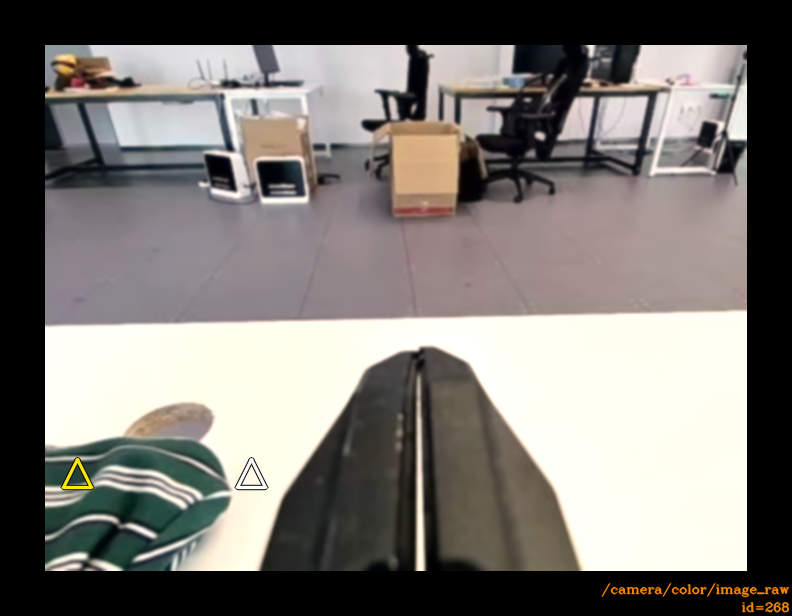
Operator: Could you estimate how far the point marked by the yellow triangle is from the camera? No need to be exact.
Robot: About 270 millimetres
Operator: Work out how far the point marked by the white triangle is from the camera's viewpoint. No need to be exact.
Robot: About 299 millimetres
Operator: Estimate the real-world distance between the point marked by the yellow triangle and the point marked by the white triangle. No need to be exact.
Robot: About 92 millimetres
